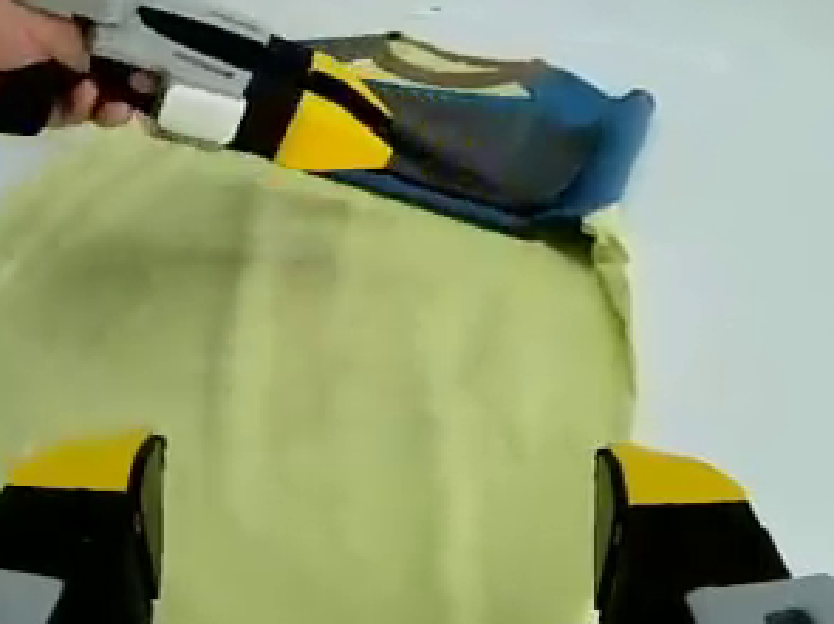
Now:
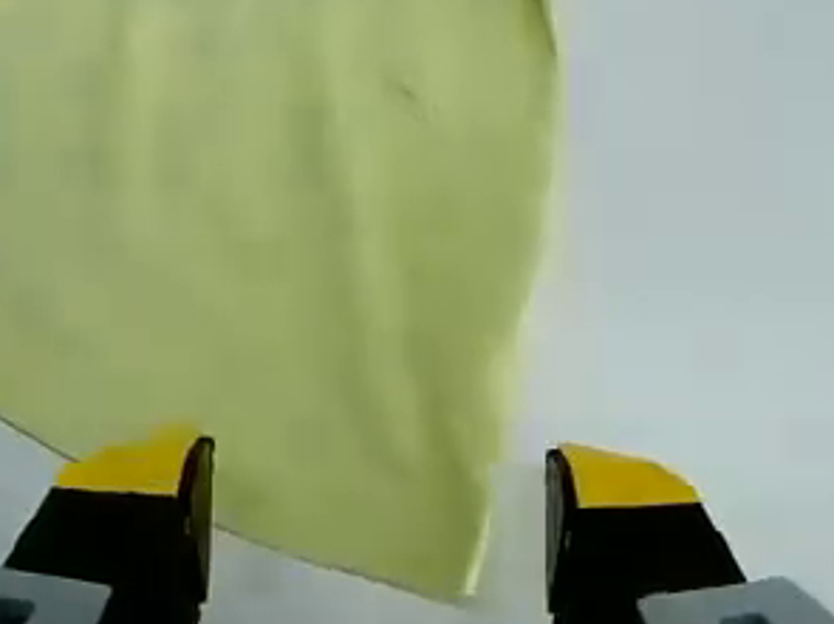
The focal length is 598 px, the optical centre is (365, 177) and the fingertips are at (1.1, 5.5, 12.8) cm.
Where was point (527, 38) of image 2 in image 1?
[610, 376]
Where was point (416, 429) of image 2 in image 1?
out of view
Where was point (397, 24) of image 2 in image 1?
[494, 346]
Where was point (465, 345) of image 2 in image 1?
out of view
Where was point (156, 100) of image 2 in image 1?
[259, 379]
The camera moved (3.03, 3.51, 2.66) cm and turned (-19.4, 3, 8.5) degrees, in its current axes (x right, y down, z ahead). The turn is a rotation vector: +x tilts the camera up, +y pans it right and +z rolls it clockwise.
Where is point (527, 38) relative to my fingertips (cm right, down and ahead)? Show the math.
In image 1: (610, 376)
Lens distortion: too large to triangulate
Depth ≈ 19.7 cm
Right of the camera ≈ 5.6 cm
Down from the camera ≈ -4.8 cm
From the fingertips = (right, down, depth) - fingertips = (5.6, -4.8, 19.7) - (1.1, 5.5, 12.8) = (4.5, -10.3, 6.9) cm
Between the fingers? no
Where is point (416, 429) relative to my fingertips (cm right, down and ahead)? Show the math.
In image 1: out of view, so can't triangulate
Depth ≈ 12.9 cm
Right of the camera ≈ 1.2 cm
Down from the camera ≈ 5.8 cm
From the fingertips = (right, down, depth) - fingertips = (1.2, 5.8, 12.9) - (1.1, 5.5, 12.8) = (0.1, 0.3, 0.1) cm
Between the fingers? yes
